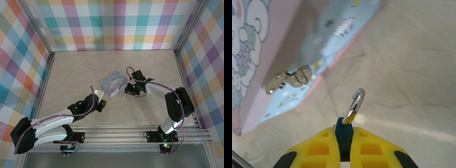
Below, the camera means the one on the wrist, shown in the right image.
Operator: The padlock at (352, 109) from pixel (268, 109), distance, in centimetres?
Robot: ~7.8 centimetres
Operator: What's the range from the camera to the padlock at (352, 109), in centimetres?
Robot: ~9.1 centimetres
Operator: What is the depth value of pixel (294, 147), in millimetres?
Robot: ~68 millimetres
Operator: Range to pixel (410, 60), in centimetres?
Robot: ~10.3 centimetres
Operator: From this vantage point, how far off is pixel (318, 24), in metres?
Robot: ~0.074 metres
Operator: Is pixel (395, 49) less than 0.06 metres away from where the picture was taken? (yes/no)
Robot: No
